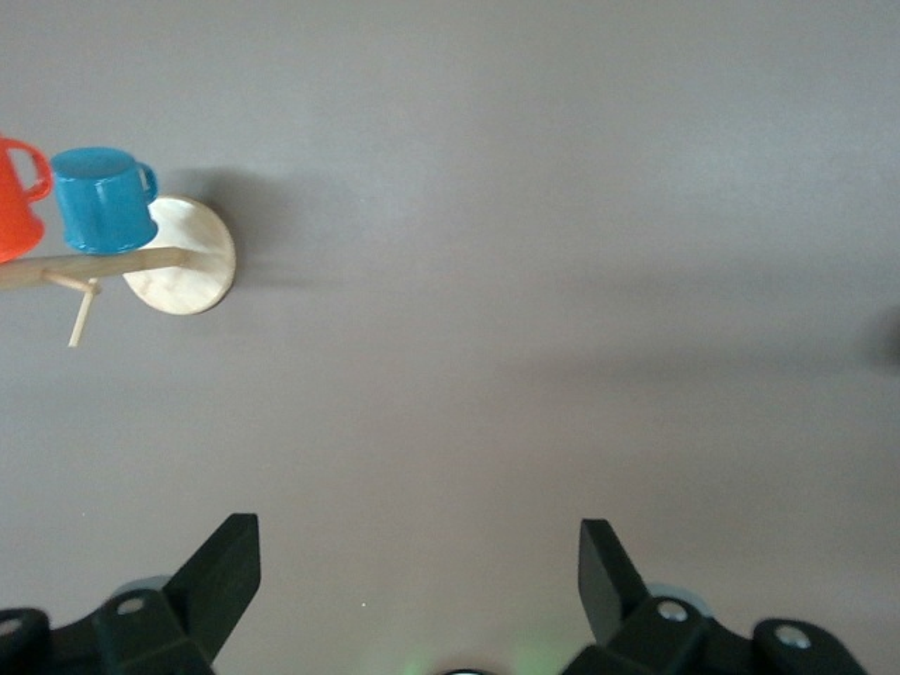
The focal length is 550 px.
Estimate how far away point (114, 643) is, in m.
0.099
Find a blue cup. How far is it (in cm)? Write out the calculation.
Pixel: (104, 189)
Edges: (104, 148), (104, 253)
Size in pixels = 253 - 148 = 105 px
Real size ~ 9.0 cm
Distance from the camera = focal length * real size / size in pixels = 550 * 9.0 / 105 = 47.1 cm
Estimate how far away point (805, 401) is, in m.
0.612
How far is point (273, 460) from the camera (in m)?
0.659
